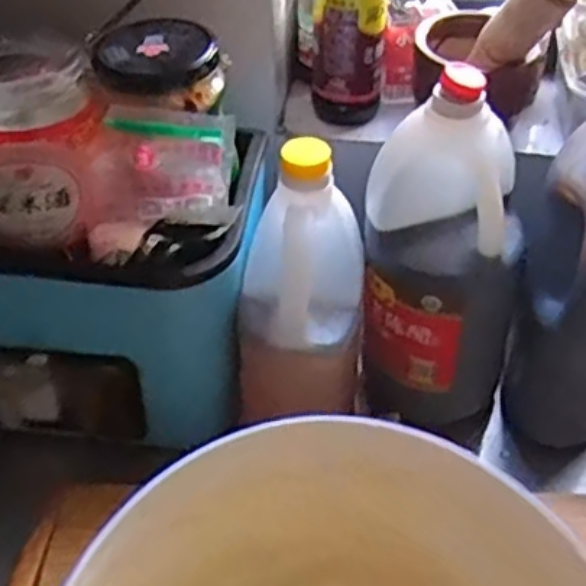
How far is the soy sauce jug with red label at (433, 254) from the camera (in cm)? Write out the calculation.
Opposite edges: (449, 63), (442, 436)
Physical span ≈ 27.1 cm
Span in the image = √((449 - 442)² + (436 - 63)²) = 373 px
Focal length ≈ 840 px
Depth = focal length · physical span / span in the image = 840 · 27.1 / 373 = 61.0 cm
